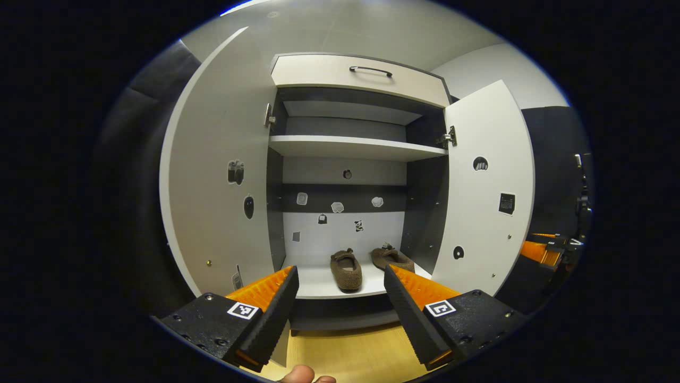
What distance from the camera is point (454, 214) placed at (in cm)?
37.9

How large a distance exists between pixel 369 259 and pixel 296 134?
613 millimetres

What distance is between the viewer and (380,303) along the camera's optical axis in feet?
1.55

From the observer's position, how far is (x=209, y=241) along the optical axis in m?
0.12

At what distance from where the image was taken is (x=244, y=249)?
0.702 feet

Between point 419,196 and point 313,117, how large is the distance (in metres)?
0.52

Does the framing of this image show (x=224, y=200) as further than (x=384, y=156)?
No

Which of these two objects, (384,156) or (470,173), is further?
(384,156)

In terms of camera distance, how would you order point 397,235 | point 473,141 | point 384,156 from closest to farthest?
point 473,141 → point 384,156 → point 397,235

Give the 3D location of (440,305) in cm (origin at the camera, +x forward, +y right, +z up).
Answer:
(6.1, 5.5, -7.0)

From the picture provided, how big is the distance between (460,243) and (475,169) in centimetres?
21.4

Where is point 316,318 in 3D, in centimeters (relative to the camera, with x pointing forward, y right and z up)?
(39.8, -7.7, -45.9)

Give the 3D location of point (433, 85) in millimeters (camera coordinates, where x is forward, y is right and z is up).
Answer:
(373, 291, 384)

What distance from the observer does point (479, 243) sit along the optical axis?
0.27 m

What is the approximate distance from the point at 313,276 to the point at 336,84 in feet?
2.08

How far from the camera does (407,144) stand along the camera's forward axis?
406mm

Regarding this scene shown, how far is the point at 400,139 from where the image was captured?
64.6 cm

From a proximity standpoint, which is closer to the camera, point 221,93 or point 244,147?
point 221,93

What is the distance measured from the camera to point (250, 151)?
0.784 ft

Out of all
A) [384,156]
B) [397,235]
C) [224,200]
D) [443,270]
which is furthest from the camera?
[397,235]

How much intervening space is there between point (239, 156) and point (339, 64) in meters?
0.38

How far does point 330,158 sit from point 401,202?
34.8 cm

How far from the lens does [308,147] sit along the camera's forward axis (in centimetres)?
43.5
